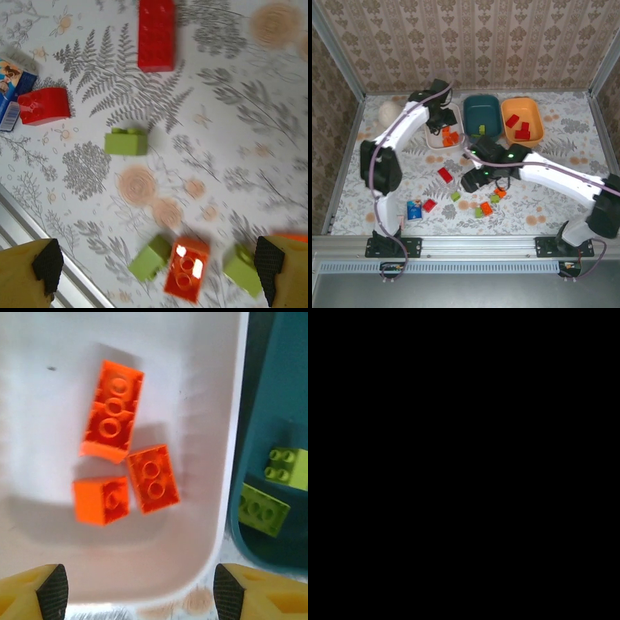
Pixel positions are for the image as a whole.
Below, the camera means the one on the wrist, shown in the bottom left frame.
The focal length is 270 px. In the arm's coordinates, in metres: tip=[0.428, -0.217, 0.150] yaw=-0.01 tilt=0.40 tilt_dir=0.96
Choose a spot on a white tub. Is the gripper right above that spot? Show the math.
White tub: at (2, 450)
Where the gripper would land: (105, 509)
Error right in the picture ≈ -0.073 m
Error up in the picture ≈ 0.043 m
Picture right, in the arm's axes = (cos(yaw), sin(yaw)) = (cos(-0.01), sin(-0.01)) = (1.000, -0.010)
Picture up, in the arm's axes = (-sin(yaw), cos(yaw)) = (0.010, 1.000)
Move = error right * picture right + error up * picture up = -0.073 * (1.000, -0.010) + 0.043 * (0.010, 1.000) = (-0.073, 0.044) m
New position = tip + move = (0.428, -0.217) + (-0.073, 0.044) = (0.355, -0.173) m
Length of the move = sqrt((-0.073)^2 + 0.044^2) = 0.085 m
Lined up (within 0.02 m)? 0.085 >= 0.02, so no
